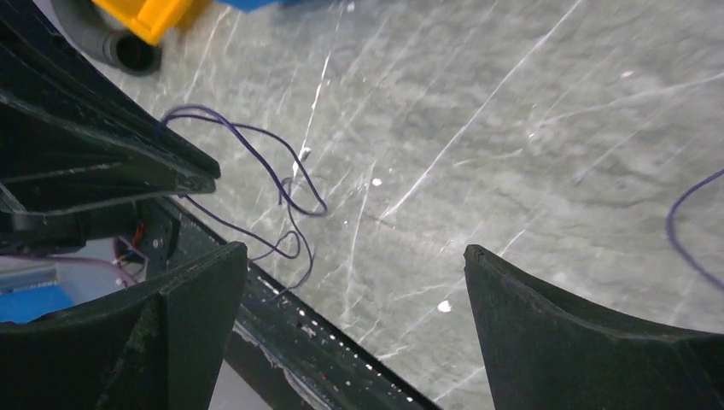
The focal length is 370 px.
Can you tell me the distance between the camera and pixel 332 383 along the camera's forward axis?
330 mm

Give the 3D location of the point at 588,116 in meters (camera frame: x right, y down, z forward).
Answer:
(0.127, -0.050, 0.212)

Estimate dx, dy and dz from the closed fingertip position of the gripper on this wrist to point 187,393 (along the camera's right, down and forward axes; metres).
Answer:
(-0.044, 0.033, -0.049)

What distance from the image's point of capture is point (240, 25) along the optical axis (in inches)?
14.63

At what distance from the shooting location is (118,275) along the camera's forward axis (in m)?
0.545

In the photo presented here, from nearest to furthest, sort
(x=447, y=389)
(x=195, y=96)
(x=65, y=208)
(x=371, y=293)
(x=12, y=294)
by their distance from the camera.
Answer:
(x=65, y=208)
(x=447, y=389)
(x=371, y=293)
(x=195, y=96)
(x=12, y=294)

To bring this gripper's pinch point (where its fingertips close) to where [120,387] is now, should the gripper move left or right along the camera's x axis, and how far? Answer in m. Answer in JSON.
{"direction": "left", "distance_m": 0.044}

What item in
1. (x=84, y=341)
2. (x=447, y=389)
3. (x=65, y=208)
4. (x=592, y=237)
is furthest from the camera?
(x=447, y=389)

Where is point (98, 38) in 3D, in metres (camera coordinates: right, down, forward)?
(-0.327, -0.200, 0.444)

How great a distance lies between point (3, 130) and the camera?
14.5 cm

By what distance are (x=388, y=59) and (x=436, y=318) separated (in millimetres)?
197

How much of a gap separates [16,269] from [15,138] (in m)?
0.679

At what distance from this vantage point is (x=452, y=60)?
254mm

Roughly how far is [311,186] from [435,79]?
142 mm

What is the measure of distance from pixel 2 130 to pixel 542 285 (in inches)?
7.97

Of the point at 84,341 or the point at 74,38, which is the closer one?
the point at 84,341

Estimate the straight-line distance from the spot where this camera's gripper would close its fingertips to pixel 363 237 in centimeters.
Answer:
15.6

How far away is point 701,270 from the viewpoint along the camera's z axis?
0.189 metres

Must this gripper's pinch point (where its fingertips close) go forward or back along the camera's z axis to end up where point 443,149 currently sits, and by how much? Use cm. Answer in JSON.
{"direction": "forward", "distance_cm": 11.2}

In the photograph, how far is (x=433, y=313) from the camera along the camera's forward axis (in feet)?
0.898

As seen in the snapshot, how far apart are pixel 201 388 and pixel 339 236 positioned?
213mm

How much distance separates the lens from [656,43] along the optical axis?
0.193 m

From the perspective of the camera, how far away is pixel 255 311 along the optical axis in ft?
1.256

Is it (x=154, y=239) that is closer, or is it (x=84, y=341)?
(x=84, y=341)

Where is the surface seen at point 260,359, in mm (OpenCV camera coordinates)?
(-110, 158, 375)

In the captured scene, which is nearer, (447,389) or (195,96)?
(447,389)

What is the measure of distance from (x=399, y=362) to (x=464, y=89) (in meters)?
0.212
